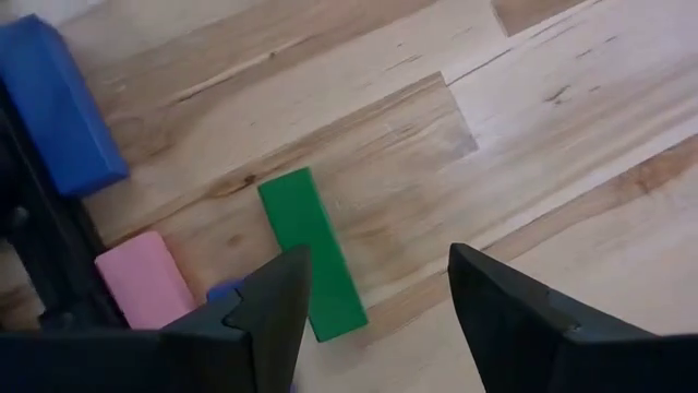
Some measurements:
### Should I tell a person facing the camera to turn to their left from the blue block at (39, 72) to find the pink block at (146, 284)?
Yes

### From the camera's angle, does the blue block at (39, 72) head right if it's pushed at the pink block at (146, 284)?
Yes

